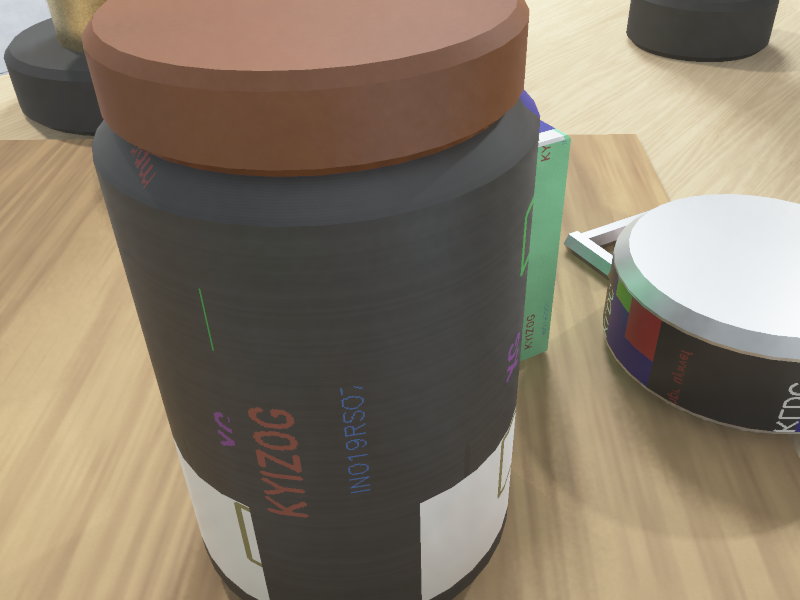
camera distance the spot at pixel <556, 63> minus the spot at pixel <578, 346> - 22.3 centimetres
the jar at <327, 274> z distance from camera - 11.0 centimetres
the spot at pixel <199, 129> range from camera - 10.2 centimetres
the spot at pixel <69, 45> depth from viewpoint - 40.9 centimetres
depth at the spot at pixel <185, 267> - 11.4 centimetres
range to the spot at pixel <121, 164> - 11.7 centimetres
